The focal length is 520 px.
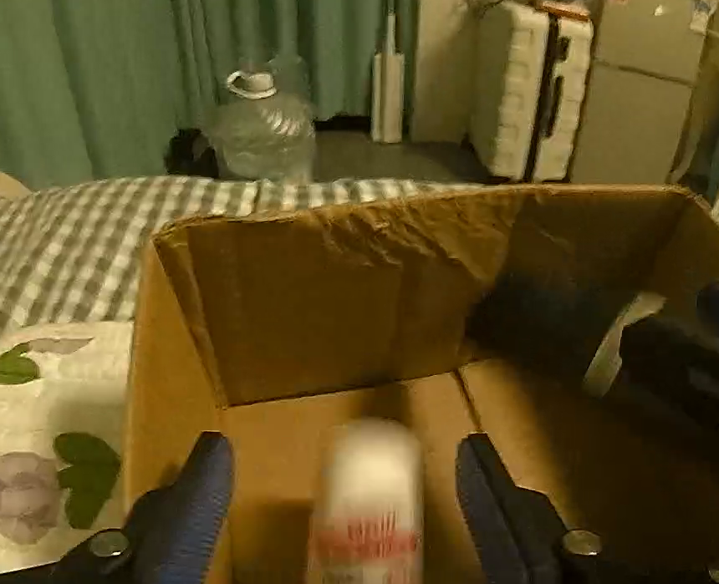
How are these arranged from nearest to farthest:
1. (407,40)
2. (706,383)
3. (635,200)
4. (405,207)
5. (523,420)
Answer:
1. (706,383)
2. (405,207)
3. (635,200)
4. (523,420)
5. (407,40)

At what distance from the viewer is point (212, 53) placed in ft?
5.891

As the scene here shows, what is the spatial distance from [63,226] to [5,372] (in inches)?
5.45

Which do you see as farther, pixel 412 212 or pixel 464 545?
pixel 464 545

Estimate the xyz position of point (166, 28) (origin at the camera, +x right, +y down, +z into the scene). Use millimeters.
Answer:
(-703, -987, 1641)

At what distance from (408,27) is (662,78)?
3.005 feet

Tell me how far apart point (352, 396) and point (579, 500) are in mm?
116

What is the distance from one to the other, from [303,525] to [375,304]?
95mm

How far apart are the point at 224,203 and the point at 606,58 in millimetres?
1457

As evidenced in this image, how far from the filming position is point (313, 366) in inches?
8.39

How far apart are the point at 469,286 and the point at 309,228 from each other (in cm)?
7.2

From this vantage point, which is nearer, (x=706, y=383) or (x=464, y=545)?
(x=706, y=383)

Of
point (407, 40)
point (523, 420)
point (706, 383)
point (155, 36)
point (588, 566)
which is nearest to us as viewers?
point (588, 566)

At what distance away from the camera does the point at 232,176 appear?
137.4 cm

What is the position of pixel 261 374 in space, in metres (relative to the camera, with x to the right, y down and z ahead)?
(-0.041, 0.034, 0.210)

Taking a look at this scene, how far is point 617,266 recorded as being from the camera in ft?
0.686

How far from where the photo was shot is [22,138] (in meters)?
0.944

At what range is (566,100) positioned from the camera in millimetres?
1423

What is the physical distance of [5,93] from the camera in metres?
0.855

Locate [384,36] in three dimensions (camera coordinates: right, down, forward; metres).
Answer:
(0.098, -0.962, 1.769)

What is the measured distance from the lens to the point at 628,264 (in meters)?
0.210

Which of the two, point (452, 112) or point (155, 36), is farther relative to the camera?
point (452, 112)

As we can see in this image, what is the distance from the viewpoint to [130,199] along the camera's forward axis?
343 mm
